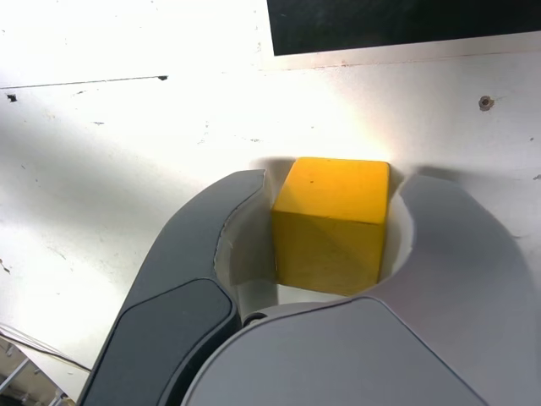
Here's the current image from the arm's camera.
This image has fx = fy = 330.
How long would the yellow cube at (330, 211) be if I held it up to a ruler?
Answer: 54 millimeters
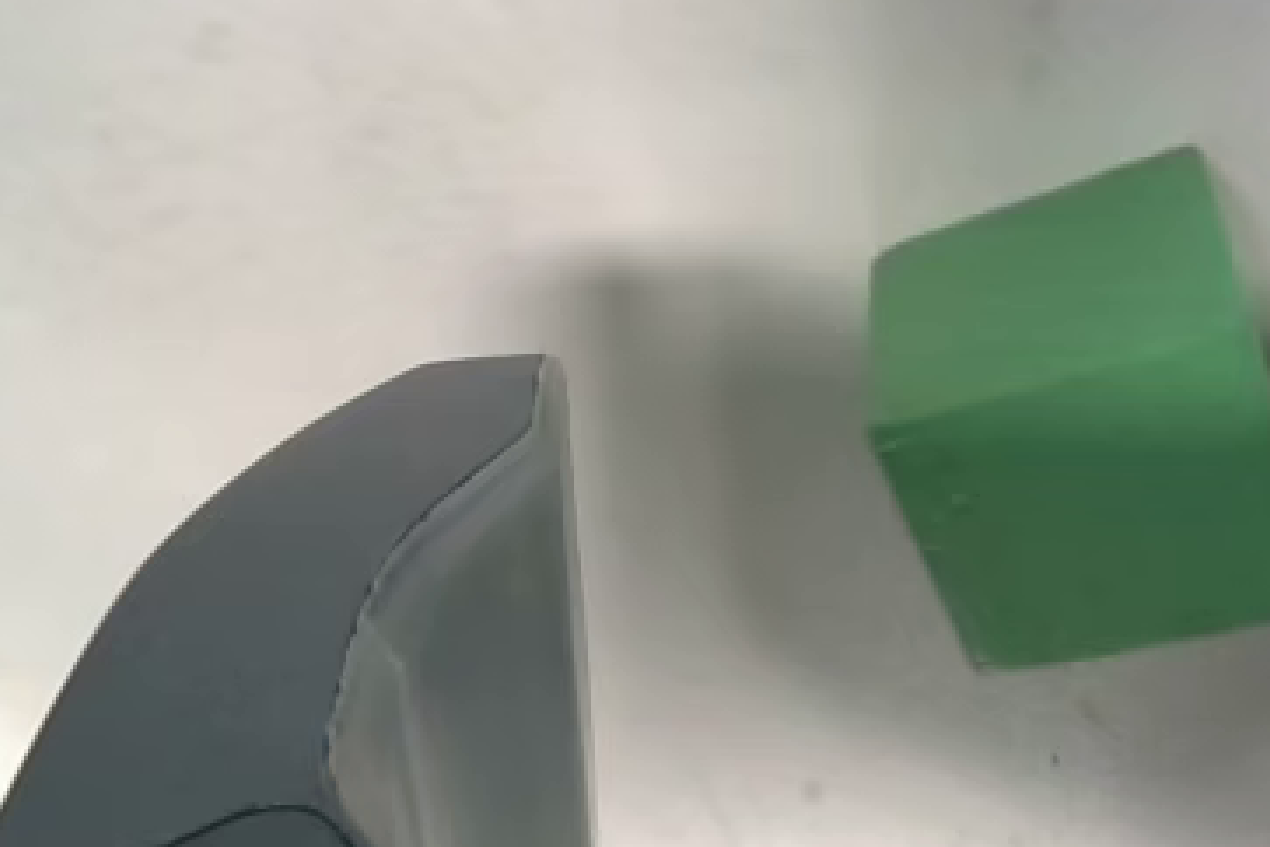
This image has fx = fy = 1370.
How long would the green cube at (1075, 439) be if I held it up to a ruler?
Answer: 54 millimeters
